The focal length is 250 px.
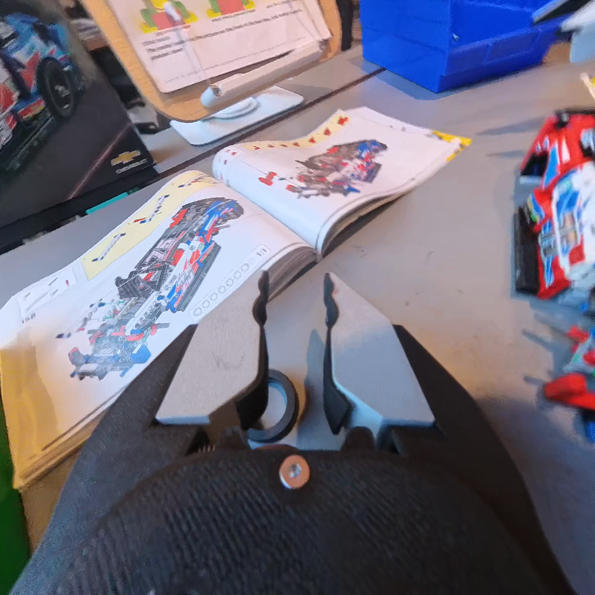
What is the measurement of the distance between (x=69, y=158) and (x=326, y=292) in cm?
42.9

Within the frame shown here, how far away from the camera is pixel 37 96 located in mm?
292

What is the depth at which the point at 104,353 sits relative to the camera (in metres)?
0.19

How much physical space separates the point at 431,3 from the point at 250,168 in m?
0.36

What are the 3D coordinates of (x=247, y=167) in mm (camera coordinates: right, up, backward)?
(-54, 142, -273)

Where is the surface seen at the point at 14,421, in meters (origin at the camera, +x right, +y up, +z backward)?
(-0.197, -0.086, -0.173)

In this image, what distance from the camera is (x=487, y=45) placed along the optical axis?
346 mm

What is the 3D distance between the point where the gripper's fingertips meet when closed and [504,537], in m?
0.13

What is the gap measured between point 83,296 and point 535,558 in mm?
304

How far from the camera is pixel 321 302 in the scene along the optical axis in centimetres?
20.7

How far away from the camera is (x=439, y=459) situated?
0.182 ft

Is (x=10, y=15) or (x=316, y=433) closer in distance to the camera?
(x=316, y=433)

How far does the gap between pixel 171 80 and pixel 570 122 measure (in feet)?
1.35

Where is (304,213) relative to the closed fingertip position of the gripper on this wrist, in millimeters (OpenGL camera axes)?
(6, 60, -72)

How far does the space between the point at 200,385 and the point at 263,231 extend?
0.551 feet

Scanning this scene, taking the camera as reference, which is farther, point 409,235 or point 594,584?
point 409,235

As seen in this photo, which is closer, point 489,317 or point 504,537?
point 504,537

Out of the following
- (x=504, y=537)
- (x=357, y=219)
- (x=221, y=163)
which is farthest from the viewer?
(x=221, y=163)

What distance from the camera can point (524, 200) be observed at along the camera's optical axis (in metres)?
0.24

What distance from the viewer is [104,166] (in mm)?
364

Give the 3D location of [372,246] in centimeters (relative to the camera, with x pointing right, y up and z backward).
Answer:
(7.0, 4.8, -23.5)

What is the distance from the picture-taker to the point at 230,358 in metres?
0.08

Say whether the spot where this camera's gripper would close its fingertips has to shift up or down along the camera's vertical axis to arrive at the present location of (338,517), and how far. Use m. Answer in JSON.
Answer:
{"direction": "down", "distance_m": 0.054}

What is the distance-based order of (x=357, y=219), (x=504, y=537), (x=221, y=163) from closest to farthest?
(x=504, y=537), (x=357, y=219), (x=221, y=163)

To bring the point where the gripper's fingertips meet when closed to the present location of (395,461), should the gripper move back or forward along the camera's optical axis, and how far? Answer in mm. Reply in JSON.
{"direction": "back", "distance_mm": 101}

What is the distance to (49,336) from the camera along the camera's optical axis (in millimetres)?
208

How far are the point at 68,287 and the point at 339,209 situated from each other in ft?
0.88
